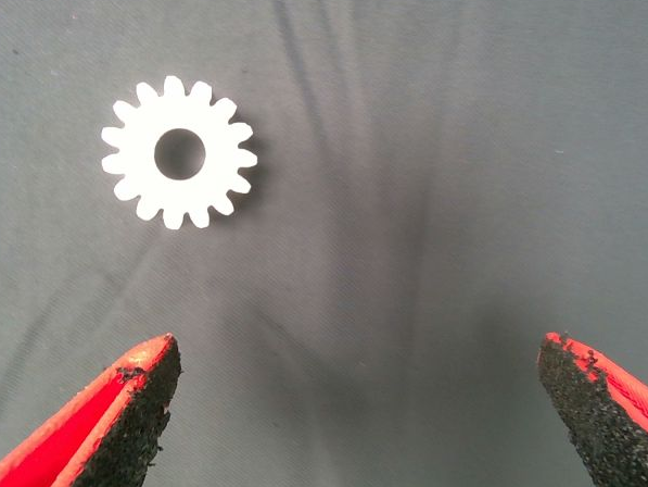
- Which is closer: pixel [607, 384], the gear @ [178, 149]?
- Pixel [607, 384]
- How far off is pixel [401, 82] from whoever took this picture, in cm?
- Around 14.9 centimeters
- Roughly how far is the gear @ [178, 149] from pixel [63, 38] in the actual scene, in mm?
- Around 51 millimeters
